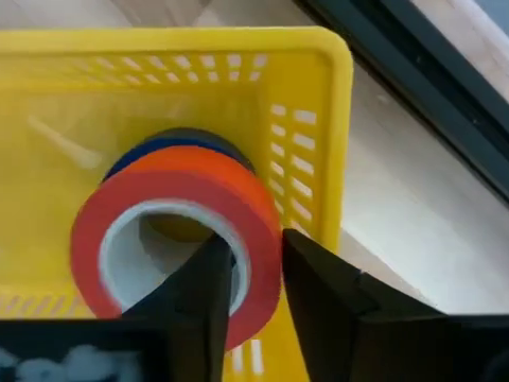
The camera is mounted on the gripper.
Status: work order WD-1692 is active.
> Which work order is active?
The active work order is WD-1692.
> quick check: the red tape roll at 212,180 left or right of the tool tip
left
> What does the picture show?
A dark gripper at a red-orange tape roll in a yellow plastic basket.
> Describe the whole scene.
Dark gripper fingers are at a red-orange roll of tape over a yellow plastic basket with slotted sides. Something round and dark blue is behind the roll. The basket sits on a pale surface, with a dark strip running diagonally at the upper right.
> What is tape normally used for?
Sticking or sealing things together.
